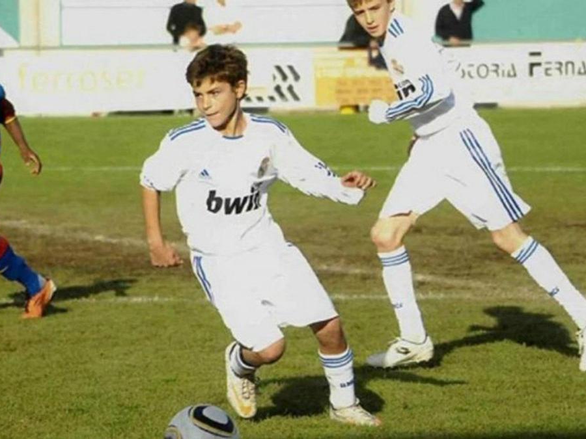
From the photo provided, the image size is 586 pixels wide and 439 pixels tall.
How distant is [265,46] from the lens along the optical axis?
98.1 ft

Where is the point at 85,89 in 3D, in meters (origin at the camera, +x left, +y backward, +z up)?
(3.53, -29.18, 2.21)

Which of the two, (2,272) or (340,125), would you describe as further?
(340,125)

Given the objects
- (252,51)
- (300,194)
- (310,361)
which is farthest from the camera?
(252,51)

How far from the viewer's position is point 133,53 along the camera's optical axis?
94.7 ft

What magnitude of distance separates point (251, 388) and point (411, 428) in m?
0.82

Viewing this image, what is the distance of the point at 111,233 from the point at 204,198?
25.9ft

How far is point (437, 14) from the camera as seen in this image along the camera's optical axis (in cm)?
3270

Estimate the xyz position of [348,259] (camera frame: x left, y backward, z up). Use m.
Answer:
(-0.45, -13.92, -0.32)

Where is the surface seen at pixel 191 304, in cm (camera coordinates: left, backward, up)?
(70, -1179, -58)

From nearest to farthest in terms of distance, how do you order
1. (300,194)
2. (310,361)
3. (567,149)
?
(310,361)
(300,194)
(567,149)

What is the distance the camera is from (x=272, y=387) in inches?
353

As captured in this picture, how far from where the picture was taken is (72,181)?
20.0m

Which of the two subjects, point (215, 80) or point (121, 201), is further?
point (121, 201)

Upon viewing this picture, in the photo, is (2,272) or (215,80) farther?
(2,272)

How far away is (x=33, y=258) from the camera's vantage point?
14.1 m

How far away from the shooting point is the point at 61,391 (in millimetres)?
8876

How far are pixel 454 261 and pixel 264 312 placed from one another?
598 cm

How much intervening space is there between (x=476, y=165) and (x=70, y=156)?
46.2ft

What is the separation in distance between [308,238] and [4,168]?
766cm

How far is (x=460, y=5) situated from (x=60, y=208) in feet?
51.9

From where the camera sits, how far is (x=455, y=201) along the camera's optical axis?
9717 millimetres

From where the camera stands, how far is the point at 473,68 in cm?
2955
